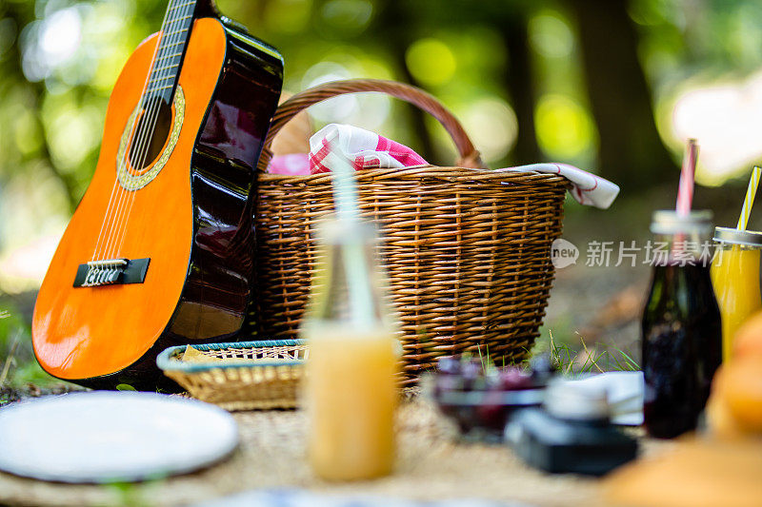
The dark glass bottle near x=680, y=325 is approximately seven centimetres in width.
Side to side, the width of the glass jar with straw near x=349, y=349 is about six centimetres.
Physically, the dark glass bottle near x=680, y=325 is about eighteen centimetres in length.
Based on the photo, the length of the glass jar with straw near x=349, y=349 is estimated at twenty-four centimetres.
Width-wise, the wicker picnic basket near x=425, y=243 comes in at thirty-four centimetres.
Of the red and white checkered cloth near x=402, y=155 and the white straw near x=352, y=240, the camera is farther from the red and white checkered cloth.
